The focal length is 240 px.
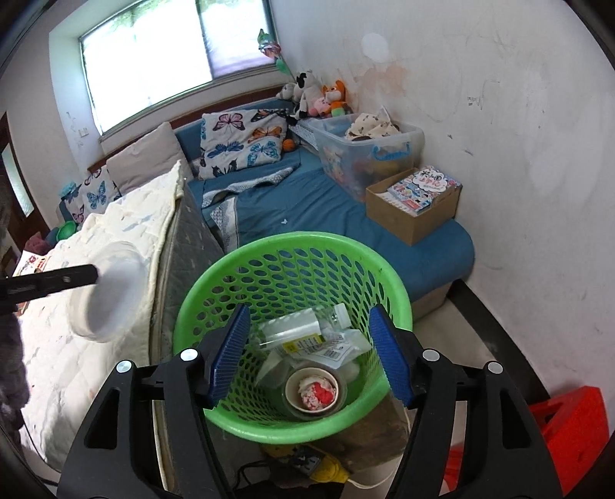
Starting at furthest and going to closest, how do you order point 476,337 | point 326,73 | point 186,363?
point 326,73 → point 476,337 → point 186,363

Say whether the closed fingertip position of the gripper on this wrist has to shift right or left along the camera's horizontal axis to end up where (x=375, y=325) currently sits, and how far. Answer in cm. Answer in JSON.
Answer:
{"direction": "right", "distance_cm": 3.1}

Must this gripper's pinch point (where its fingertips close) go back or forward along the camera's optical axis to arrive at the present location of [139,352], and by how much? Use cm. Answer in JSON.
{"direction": "forward", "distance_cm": 5.5}

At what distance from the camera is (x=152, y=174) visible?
129.5cm

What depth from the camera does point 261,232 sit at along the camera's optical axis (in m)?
0.827

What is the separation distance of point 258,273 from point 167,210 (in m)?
0.241

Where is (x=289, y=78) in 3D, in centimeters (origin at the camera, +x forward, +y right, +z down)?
(162.9, -17.2, -143.3)

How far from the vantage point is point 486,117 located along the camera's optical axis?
1.440 ft

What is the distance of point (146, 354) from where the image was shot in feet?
0.597

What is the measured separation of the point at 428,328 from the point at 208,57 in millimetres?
2732

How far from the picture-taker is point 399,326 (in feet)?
0.687

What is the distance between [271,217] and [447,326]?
0.810 meters

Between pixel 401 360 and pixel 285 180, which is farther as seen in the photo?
pixel 285 180

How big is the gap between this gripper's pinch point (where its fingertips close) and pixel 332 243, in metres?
0.196

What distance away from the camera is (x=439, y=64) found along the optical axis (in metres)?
0.485

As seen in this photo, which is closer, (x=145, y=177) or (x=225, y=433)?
(x=225, y=433)

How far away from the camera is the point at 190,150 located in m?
1.410

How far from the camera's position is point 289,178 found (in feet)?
3.598

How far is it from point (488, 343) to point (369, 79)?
1.231 m

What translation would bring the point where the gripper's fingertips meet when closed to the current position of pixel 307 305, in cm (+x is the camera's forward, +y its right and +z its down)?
(28.5, -0.5, 6.7)

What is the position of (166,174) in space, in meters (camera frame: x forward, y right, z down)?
(0.554, -0.400, -0.204)

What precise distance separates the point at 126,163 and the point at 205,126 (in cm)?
63.5

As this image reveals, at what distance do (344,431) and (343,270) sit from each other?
0.286m

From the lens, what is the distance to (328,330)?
0.374 m

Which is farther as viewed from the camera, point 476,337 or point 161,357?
point 476,337

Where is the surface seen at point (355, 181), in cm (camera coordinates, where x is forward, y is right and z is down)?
(81.2, 16.3, -23.5)

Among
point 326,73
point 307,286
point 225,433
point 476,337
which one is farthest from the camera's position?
point 326,73
